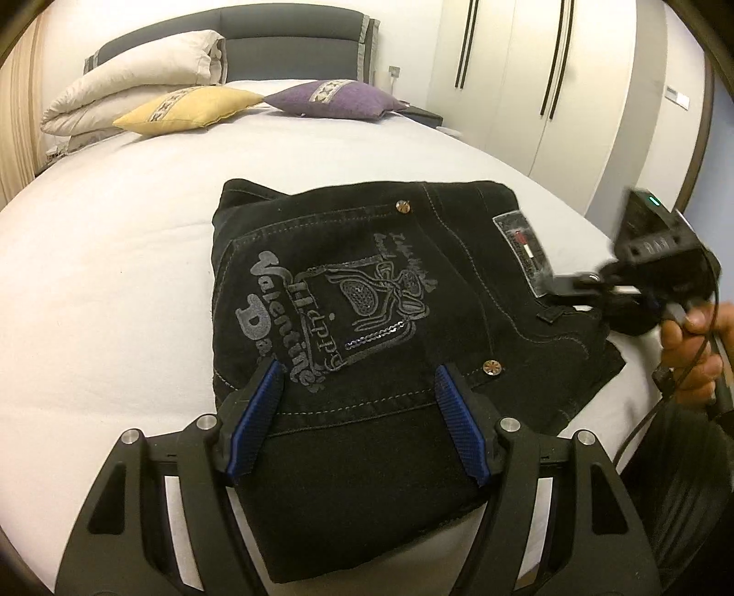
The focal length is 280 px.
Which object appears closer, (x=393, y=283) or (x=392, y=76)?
(x=393, y=283)

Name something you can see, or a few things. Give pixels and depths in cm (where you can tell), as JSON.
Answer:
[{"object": "grey label", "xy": [525, 250]}, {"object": "yellow cushion", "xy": [188, 108], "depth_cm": 56.7}, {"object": "white bed", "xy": [115, 275], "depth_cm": 19.2}, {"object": "purple cushion", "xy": [335, 99], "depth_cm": 71.8}, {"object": "folded duvet", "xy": [138, 78]}]

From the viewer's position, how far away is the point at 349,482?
9.8 cm

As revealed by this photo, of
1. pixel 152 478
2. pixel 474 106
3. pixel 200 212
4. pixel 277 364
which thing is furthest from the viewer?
pixel 474 106

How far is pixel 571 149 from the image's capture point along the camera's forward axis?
93.1cm

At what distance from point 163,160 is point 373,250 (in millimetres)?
526

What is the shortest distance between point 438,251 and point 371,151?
1.291 ft

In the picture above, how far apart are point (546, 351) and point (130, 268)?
34.1 centimetres

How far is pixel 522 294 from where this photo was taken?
0.611ft

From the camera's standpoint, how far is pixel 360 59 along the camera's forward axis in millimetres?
1376

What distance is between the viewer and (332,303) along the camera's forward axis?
15.5 centimetres

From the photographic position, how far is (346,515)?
0.089 meters

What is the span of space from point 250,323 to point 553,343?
186 millimetres

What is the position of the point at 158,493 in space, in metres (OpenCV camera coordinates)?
(-0.061, 0.059, 0.055)

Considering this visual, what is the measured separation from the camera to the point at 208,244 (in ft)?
0.771

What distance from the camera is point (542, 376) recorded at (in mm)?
143

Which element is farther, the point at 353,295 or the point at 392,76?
the point at 392,76

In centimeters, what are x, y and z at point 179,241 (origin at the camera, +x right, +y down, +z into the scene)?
(-17.5, -5.8, 23.5)
